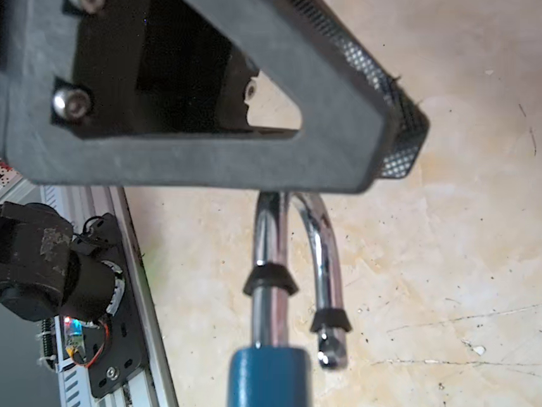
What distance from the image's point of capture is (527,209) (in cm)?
32.0

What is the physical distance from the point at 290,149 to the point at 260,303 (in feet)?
0.090

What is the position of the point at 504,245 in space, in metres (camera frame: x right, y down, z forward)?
(0.171, 0.029, 0.317)

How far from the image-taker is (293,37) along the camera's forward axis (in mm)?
74

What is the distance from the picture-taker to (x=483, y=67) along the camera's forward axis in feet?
1.254

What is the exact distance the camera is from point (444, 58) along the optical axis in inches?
15.91

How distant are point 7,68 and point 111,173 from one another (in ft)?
0.103

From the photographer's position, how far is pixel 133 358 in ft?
1.380

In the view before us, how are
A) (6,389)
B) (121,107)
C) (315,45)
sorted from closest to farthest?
1. (315,45)
2. (121,107)
3. (6,389)

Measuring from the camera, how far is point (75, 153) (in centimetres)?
9.1

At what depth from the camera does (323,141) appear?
3.07 inches

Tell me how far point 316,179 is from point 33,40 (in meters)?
0.063

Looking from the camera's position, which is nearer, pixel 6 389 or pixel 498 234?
pixel 498 234

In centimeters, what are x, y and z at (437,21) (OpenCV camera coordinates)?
(16.4, -16.8, 42.5)

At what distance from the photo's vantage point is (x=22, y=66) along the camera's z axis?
0.087 metres

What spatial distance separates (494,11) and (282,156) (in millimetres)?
409

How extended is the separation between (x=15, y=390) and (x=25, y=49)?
0.533 metres

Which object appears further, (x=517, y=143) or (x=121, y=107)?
(x=517, y=143)

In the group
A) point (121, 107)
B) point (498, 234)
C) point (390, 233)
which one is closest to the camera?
point (121, 107)

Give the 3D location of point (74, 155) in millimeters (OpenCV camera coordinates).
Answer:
(-43, -10, 92)

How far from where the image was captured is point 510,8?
39.3cm

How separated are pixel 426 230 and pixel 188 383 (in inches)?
9.76

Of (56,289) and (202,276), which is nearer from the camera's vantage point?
(56,289)
